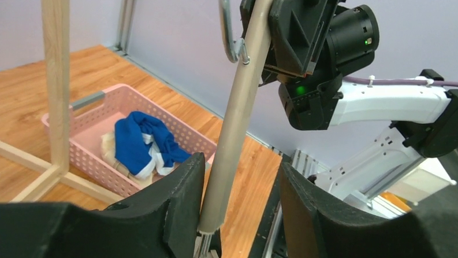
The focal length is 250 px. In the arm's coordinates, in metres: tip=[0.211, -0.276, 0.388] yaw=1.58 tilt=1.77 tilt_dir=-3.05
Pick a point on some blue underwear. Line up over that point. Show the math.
Blue underwear: at (135, 143)
Spot straight below the gripper: below the picture
Offset right in the picture ≈ -0.120 m
Offset up in the picture ≈ 0.248 m
Picture right, in the arm's axes = (cos(yaw), sin(yaw)) = (cos(1.58), sin(1.58)) = (-0.009, 1.000)
Picture up, in the arm's axes = (-sin(yaw), cos(yaw)) = (-1.000, -0.009)
Move = offset right × picture right + offset up × picture up = -0.120 × (-0.009, 1.000) + 0.248 × (-1.000, -0.009) = (-0.247, -0.122) m
Target = tip + move = (0.211, -0.276) + (-0.247, -0.122) = (-0.036, -0.398) m
Length of the move = √((-0.247)² + (-0.122)²) = 0.275 m
Lined up before the move (within 0.02 m)? 0.275 ≥ 0.02, so no
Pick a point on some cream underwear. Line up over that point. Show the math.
Cream underwear: at (107, 147)
Spot straight below the gripper: below the picture
Offset right in the picture ≈ -0.174 m
Offset up in the picture ≈ 0.263 m
Picture right, in the arm's axes = (cos(yaw), sin(yaw)) = (cos(1.58), sin(1.58)) = (-0.009, 1.000)
Picture up, in the arm's axes = (-sin(yaw), cos(yaw)) = (-1.000, -0.009)
Move = offset right × picture right + offset up × picture up = -0.174 × (-0.009, 1.000) + 0.263 × (-1.000, -0.009) = (-0.261, -0.176) m
Target = tip + move = (0.211, -0.276) + (-0.261, -0.176) = (-0.050, -0.452) m
Length of the move = √((-0.261)² + (-0.176)²) = 0.315 m
Lined up before the move (within 0.02 m)? 0.315 ≥ 0.02, so no
